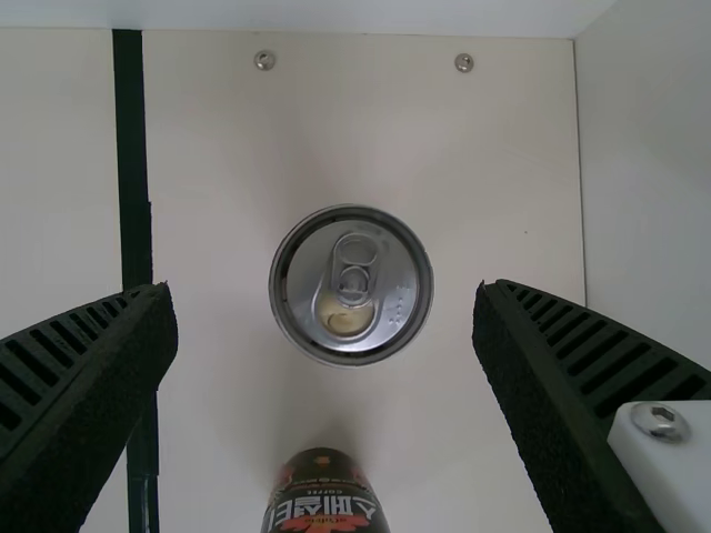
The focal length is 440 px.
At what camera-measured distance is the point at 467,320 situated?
306 mm

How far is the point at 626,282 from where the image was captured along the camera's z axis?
0.281 meters

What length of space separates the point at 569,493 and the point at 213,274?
0.842 ft

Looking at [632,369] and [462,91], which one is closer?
[632,369]

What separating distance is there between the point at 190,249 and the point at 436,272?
166mm

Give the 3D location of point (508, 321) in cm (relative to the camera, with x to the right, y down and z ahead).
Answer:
(3.3, 1.2, 9.4)

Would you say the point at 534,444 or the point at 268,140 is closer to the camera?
the point at 534,444

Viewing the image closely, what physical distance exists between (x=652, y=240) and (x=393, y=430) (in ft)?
0.665

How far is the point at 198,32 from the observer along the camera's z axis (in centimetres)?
28.9

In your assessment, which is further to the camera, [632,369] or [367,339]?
[367,339]

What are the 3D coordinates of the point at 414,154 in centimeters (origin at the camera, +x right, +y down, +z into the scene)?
(4.1, -7.7, 30.4)

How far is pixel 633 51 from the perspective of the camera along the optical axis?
0.870 feet

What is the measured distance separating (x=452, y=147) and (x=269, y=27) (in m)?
0.148

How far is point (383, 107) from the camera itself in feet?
0.992

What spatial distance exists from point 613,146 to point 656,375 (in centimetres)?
26.0

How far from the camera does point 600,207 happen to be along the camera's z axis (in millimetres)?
300

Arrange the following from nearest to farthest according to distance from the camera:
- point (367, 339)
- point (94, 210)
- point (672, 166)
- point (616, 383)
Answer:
1. point (616, 383)
2. point (367, 339)
3. point (672, 166)
4. point (94, 210)

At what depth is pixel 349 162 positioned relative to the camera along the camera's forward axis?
29.9cm

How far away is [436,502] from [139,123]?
1.066 feet

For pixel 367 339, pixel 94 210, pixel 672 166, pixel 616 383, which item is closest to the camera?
pixel 616 383

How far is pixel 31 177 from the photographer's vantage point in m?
0.276

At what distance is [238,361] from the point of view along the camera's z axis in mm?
288

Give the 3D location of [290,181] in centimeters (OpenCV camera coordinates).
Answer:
(-4.4, -5.7, 29.4)
